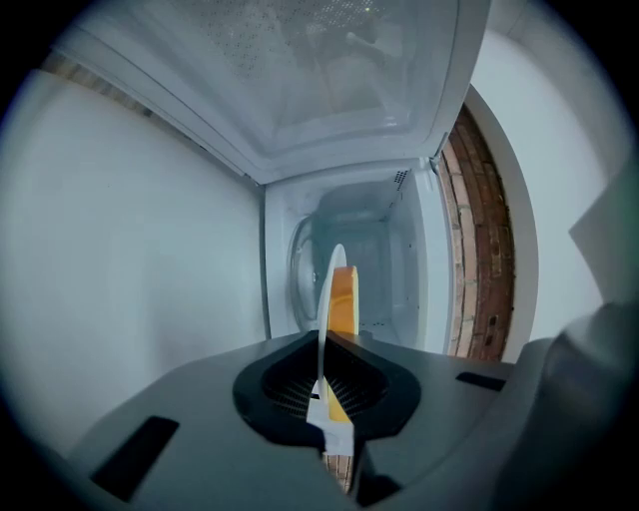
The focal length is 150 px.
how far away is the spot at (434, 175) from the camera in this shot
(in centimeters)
14.7

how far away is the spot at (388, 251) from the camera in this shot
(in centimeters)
38.7

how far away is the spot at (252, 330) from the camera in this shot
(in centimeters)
17.4

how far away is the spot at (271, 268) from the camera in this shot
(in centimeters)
20.2

